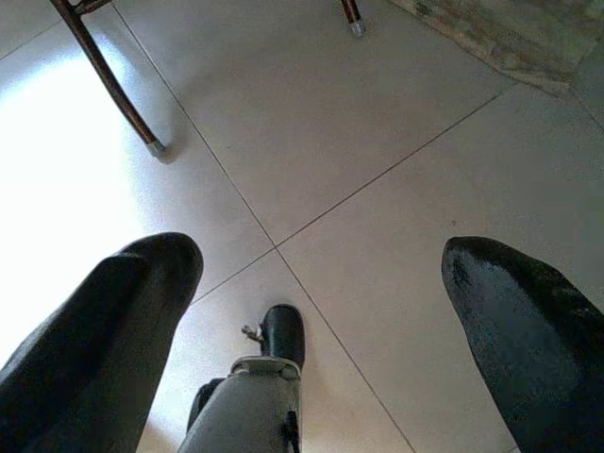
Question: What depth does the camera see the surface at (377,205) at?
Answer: The camera is 64.7 cm from the surface at (377,205).

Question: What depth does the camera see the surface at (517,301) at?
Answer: The camera is 7.0 cm from the surface at (517,301).

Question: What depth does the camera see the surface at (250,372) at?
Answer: The camera is 37.4 cm from the surface at (250,372).

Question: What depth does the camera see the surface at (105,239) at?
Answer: The camera is 65.1 cm from the surface at (105,239).

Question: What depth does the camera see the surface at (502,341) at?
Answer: The camera is 7.6 cm from the surface at (502,341).

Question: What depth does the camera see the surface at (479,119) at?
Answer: The camera is 66.6 cm from the surface at (479,119).

